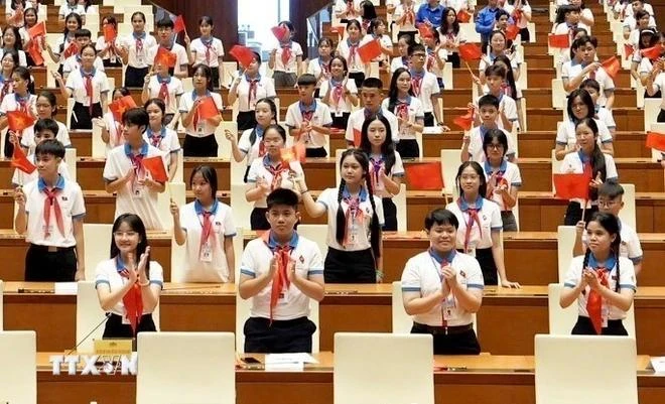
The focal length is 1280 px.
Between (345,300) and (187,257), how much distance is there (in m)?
0.93

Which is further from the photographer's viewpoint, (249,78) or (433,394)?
(249,78)

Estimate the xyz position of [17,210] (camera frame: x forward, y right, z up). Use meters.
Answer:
(7.28, -1.79, -0.05)

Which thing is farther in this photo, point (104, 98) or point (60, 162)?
point (104, 98)

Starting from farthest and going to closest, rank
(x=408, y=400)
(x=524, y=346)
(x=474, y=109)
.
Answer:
(x=474, y=109) > (x=524, y=346) > (x=408, y=400)

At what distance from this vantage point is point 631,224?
26.0ft

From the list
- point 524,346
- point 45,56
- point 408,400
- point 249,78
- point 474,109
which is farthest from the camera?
point 45,56

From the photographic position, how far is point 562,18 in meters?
13.7

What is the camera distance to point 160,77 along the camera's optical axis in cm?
1076

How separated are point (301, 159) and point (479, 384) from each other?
2.57m

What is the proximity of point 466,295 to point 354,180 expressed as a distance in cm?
144

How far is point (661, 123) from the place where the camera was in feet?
32.0

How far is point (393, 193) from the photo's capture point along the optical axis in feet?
25.5

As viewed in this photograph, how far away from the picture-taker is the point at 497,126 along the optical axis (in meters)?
8.89

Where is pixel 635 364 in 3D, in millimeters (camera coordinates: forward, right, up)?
(5195, 1231, -660)

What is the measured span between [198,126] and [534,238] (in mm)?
3254

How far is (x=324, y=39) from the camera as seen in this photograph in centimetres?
1196

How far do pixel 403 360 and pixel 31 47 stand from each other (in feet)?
24.6

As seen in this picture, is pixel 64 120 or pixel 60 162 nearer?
pixel 60 162

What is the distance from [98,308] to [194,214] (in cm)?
103

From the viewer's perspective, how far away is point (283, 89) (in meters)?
12.1

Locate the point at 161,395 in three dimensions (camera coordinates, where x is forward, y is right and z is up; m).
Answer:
(5.32, -0.71, -0.81)

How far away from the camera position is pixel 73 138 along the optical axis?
33.7 feet
